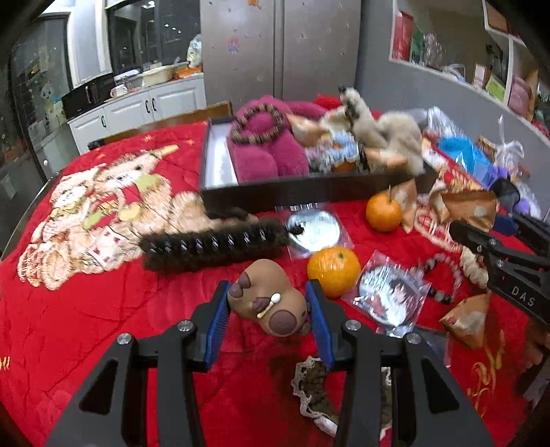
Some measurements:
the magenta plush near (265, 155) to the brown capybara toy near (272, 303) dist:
149 mm
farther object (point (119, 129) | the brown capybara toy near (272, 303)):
Point (119, 129)
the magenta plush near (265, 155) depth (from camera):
198 mm
